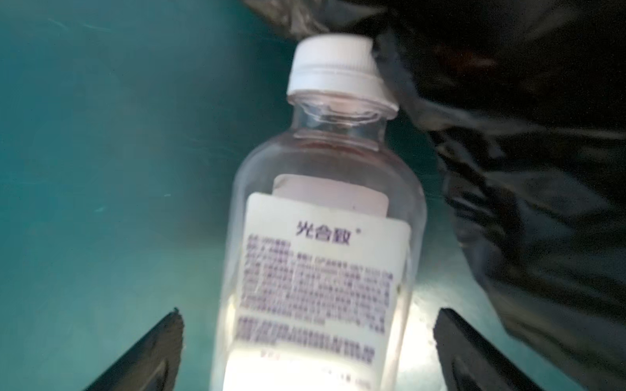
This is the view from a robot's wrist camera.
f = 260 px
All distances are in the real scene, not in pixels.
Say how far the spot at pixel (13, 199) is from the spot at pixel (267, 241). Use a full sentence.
The 3D distance between the spot at pixel (13, 199) and the spot at pixel (267, 241) comes to 16.2 cm.
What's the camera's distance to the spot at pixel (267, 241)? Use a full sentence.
Relative to the camera, the spot at pixel (267, 241) sits at a depth of 8.8 cm.
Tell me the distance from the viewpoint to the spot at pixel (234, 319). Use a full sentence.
The range from the camera to the spot at pixel (234, 319) is 9.1 cm.
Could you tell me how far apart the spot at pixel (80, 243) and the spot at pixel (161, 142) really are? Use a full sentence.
The distance of the spot at pixel (80, 243) from the spot at pixel (161, 142) is about 7.2 cm.
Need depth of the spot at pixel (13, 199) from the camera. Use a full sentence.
From the viewpoint of this photo, the spot at pixel (13, 199) is 14.0 cm away.
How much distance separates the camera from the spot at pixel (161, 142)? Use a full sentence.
In this image, the depth of the spot at pixel (161, 142) is roughly 13.0 cm.
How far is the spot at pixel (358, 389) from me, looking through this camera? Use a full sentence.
The distance between the camera and the spot at pixel (358, 389) comes out to 9.2 cm.
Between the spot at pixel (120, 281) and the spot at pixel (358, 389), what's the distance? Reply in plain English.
Straight-line distance, the spot at pixel (120, 281) to the spot at pixel (358, 389): 13.0 cm.
